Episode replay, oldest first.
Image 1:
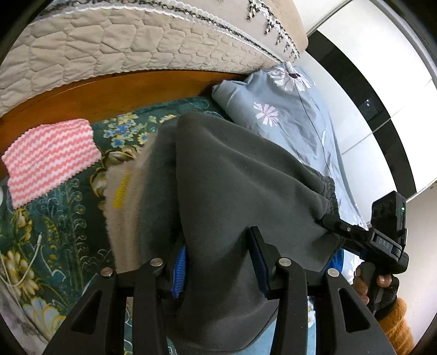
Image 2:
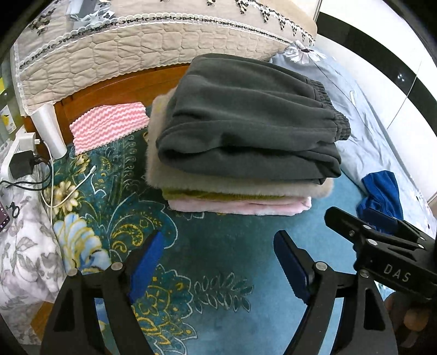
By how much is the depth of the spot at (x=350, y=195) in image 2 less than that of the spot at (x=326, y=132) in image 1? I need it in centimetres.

24.6 centimeters

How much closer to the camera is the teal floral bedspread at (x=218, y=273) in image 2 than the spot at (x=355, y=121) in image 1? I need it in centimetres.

86.0 centimeters

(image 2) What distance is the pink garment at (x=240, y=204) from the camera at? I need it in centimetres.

30.8 centimeters

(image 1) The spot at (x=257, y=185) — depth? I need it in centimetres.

14.9 centimeters

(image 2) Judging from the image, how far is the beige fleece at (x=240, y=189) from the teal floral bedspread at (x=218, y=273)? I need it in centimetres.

14.2 centimeters

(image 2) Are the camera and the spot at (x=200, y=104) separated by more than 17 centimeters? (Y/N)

N

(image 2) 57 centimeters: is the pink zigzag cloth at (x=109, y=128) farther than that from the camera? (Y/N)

N

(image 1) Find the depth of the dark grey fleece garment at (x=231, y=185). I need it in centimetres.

12.9 centimeters

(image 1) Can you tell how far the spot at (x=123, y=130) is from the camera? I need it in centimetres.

35.0 centimeters

